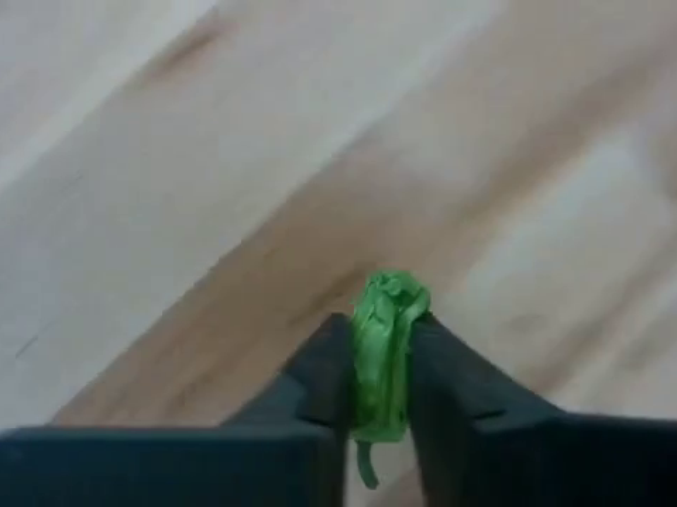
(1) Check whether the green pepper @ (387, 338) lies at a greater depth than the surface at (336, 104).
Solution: No.
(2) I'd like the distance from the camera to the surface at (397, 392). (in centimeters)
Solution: It's 9.3 cm away.
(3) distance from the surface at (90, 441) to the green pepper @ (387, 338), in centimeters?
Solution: 6.6 cm or so.
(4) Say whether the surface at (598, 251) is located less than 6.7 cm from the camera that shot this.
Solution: No.
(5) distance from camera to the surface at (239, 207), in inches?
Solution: It's about 4.4 in away.
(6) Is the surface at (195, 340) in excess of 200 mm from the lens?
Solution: No.
